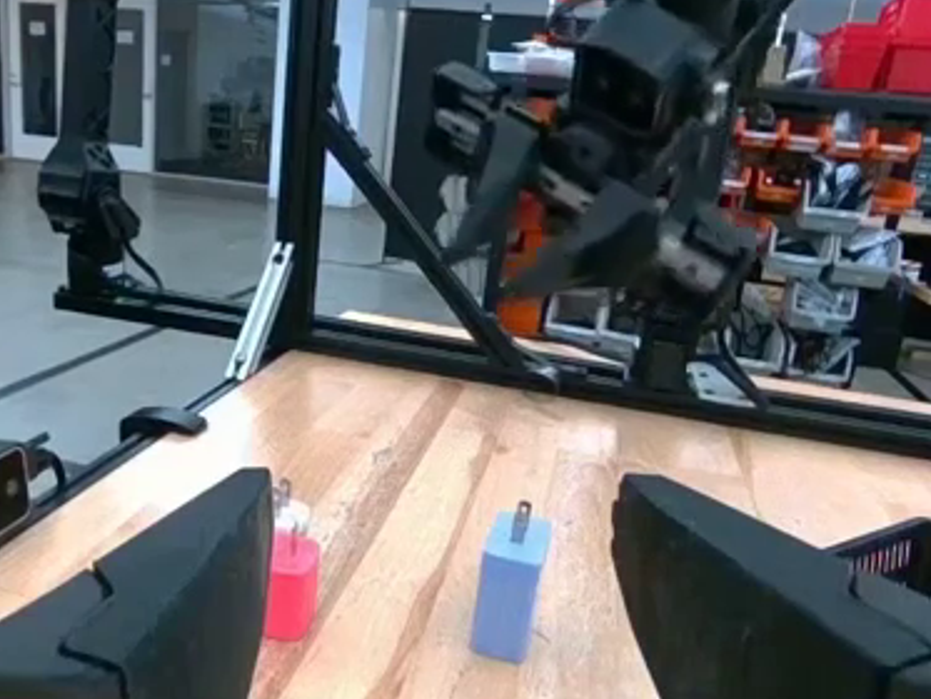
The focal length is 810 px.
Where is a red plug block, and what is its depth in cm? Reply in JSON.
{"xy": [293, 570], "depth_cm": 38.3}
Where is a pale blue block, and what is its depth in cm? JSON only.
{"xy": [515, 557], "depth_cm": 37.4}
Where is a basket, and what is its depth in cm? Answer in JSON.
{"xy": [919, 18], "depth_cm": 180.4}
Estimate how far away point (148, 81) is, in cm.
483.8
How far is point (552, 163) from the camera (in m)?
0.407
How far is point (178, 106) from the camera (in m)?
4.862
